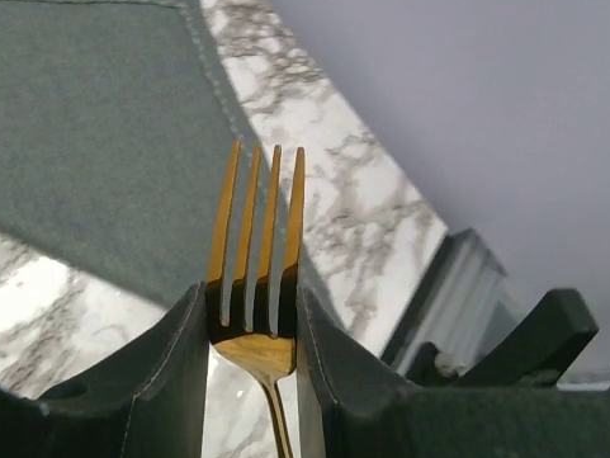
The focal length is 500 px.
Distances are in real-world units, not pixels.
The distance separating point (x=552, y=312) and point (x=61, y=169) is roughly 37.1 cm.
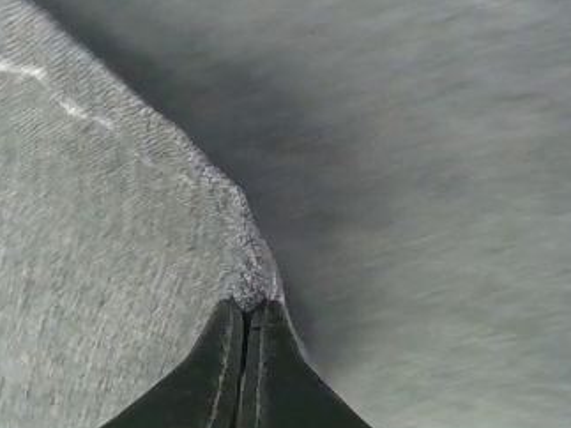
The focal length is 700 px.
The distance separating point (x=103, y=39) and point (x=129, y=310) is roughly 7.4 cm.
